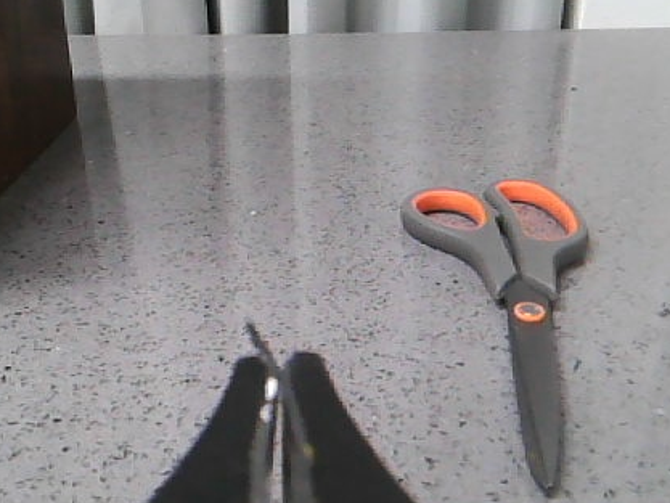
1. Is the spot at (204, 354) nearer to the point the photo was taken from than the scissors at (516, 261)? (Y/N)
Y
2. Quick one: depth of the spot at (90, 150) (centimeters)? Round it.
46
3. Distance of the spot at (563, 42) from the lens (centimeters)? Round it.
68
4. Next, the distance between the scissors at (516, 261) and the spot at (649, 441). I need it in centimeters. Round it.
10
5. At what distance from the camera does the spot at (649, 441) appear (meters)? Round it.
0.24
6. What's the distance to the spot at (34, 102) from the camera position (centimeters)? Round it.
43
